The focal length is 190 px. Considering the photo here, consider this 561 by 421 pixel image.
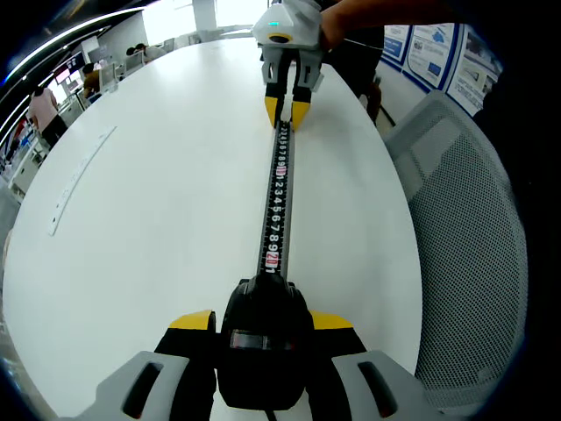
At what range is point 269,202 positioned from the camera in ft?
0.621

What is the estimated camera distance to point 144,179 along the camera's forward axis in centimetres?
21.0

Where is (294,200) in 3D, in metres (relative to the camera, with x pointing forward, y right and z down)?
(0.197, 0.027, -0.023)

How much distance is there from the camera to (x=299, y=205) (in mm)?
195

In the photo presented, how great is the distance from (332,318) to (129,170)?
12.31 inches

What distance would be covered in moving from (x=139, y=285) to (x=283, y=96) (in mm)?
301

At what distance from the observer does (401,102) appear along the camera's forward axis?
1.179 m

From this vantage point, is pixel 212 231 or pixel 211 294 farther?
pixel 212 231

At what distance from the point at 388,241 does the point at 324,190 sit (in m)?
0.095

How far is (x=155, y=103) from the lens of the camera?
1.064 feet

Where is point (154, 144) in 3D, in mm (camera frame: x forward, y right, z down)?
(244, -189, -128)

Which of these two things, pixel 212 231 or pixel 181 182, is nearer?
pixel 212 231

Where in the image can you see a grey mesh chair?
(468, 253)

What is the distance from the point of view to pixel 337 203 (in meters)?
0.198

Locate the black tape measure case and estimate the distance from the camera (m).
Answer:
(263, 338), 0.073 m

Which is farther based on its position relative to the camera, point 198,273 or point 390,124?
point 390,124

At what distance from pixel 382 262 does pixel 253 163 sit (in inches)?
7.37

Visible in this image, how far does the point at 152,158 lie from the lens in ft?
0.749

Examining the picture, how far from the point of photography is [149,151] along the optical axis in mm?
237
